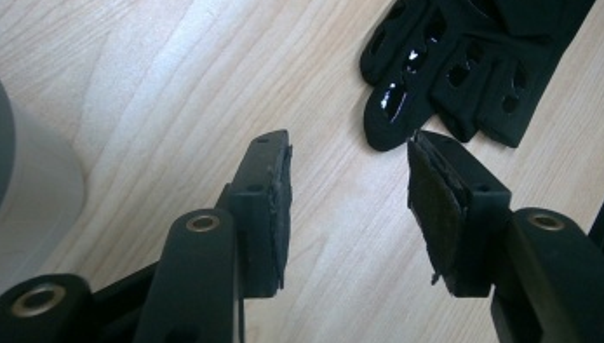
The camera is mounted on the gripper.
Compute the norm of the vector from the surface at 30,25 to the surface at 126,141. [inches]
Answer:
about 2.5 inches
How far is the surface at 30,25 from where the picture was taken, in inches?
Answer:
about 6.5 inches
Is the surface at 472,82 or is the surface at 96,166 the farther one from the camera?
Answer:
the surface at 472,82
What is the depth value of the surface at 312,302, in inches?
Answer:
about 6.7 inches
Checking: how far is the surface at 286,307 from my camera right now, in inches?
Answer:
about 6.6 inches
In this picture, how far from the camera is the surface at 126,228, in inches?
Answer:
about 6.3 inches
